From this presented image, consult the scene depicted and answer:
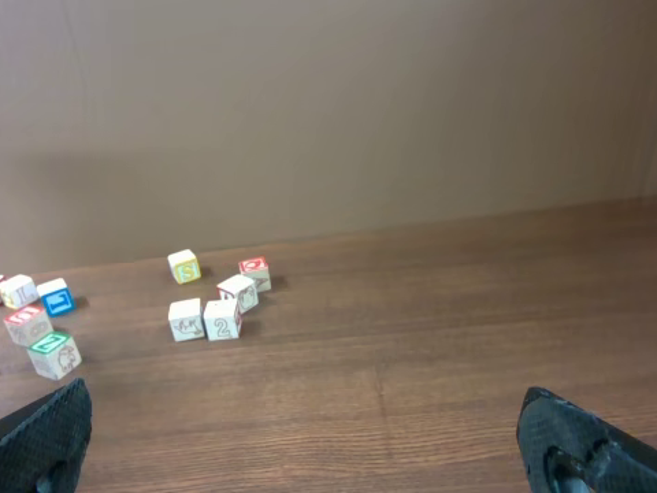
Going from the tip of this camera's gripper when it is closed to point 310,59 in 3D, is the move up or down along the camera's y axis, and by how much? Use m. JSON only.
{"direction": "up", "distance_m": 0.267}

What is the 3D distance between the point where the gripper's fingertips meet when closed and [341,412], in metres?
0.27

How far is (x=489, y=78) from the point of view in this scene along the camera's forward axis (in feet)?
1.93

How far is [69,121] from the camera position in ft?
1.78

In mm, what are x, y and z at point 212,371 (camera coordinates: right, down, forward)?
(-105, 113, 396)

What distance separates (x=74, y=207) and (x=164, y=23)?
10.73 inches

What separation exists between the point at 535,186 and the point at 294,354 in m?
0.45

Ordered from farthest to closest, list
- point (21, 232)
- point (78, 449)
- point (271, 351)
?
point (21, 232) > point (271, 351) > point (78, 449)

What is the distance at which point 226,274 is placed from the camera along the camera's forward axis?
0.56 m

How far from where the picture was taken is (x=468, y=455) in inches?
11.87

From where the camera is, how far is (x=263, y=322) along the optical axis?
46.0 centimetres

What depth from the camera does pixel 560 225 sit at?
0.61m

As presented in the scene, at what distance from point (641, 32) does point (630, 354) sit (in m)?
0.45

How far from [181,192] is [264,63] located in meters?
0.20

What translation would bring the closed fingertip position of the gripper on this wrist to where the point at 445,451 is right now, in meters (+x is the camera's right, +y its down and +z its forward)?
(0.084, 0.104, 0.210)

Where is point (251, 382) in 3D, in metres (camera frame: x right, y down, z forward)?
(-0.067, 0.117, 0.380)

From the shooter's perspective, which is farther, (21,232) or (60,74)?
(21,232)

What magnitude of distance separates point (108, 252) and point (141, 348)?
24.6 centimetres

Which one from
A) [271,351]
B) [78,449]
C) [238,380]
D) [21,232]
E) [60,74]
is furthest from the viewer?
[21,232]

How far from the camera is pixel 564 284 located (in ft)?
1.58

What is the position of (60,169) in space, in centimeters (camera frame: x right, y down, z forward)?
(-35.5, -10.2, 56.7)

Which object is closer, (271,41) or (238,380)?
(238,380)

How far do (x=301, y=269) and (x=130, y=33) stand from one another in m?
0.35

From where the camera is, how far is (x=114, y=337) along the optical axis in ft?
1.50

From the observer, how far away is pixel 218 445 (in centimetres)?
32.1

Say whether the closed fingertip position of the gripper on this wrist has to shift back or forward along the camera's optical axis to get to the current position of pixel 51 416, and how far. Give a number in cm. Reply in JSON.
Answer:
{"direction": "back", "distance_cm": 1.7}

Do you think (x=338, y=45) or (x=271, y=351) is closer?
(x=271, y=351)
